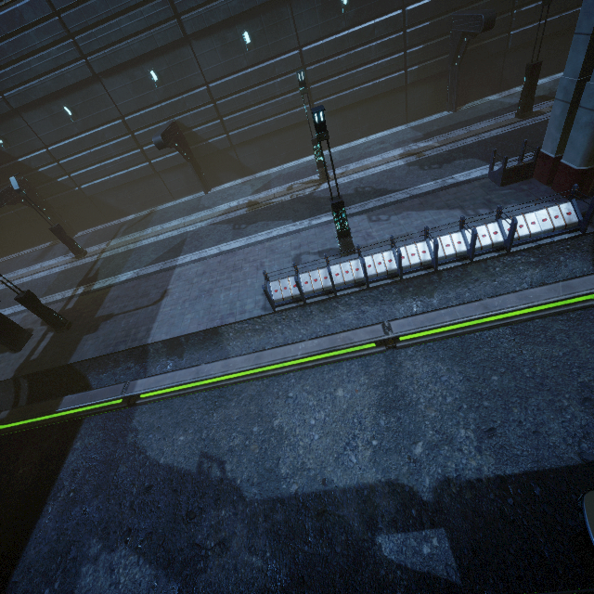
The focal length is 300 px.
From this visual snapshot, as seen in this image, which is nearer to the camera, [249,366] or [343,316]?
[249,366]

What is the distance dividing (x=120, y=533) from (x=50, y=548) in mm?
2327

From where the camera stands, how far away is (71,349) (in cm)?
1355

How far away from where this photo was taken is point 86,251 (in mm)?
20844

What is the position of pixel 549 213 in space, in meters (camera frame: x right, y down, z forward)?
(8.48, -2.82, 9.96)

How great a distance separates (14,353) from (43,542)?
31.9 ft

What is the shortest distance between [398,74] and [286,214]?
11.7 metres

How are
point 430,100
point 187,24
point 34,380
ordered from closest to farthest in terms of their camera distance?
point 34,380 < point 187,24 < point 430,100

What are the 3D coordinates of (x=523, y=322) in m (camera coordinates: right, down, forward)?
(7.18, 0.81, 9.40)

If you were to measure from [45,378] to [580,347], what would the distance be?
1997 centimetres

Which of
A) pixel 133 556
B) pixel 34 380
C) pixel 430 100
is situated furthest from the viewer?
pixel 430 100

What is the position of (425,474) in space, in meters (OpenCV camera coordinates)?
(3.21, 4.44, 7.41)

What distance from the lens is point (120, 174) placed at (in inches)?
848

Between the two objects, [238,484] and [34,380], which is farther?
[34,380]

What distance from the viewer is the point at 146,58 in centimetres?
1736

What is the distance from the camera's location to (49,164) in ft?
69.0

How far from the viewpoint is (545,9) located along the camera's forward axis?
16.8 metres

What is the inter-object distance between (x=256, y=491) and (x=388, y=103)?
22.7m

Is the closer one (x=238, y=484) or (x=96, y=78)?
(x=238, y=484)

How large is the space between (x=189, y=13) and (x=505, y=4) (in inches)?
687

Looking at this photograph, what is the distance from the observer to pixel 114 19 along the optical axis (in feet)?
52.7

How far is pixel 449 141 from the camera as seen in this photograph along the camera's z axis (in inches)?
663

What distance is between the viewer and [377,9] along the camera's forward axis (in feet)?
54.3
